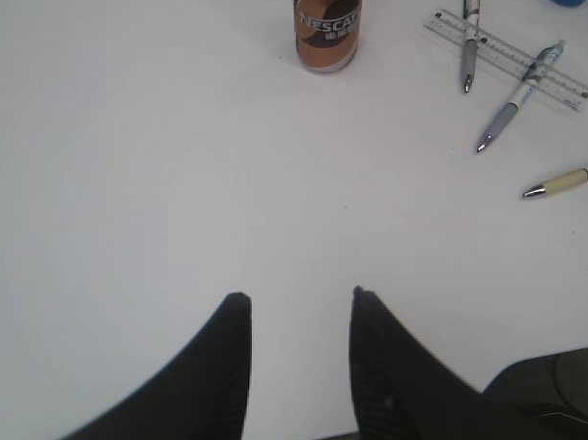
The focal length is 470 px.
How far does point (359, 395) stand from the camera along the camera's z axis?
0.354 feet

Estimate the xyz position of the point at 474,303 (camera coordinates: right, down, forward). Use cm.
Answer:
(13.7, 6.3, 36.6)

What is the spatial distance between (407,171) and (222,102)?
0.181 metres

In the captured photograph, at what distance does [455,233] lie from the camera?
0.385m

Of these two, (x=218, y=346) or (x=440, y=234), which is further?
(x=440, y=234)

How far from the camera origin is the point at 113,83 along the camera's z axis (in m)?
0.454

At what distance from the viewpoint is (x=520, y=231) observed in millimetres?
384

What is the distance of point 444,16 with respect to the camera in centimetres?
46.4

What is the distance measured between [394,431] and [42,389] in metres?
0.356

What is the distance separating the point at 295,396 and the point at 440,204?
0.190 meters

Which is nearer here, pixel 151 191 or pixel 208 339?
pixel 208 339

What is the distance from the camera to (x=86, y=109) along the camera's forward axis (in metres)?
0.445

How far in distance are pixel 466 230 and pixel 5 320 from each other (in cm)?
37.2

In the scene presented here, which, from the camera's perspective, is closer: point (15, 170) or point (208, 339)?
point (208, 339)

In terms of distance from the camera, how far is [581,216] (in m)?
0.386

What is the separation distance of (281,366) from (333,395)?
42 mm

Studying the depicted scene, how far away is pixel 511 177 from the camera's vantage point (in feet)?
1.315

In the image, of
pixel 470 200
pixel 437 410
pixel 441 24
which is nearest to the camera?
pixel 437 410

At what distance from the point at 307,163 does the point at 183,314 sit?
16.2 cm

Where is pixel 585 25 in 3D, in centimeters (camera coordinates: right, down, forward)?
(27.9, -18.7, 45.3)

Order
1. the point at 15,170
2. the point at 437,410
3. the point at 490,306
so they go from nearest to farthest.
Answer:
the point at 437,410 → the point at 490,306 → the point at 15,170

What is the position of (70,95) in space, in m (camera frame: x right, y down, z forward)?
(-0.213, -0.119, 0.452)

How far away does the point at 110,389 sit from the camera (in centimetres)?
35.6
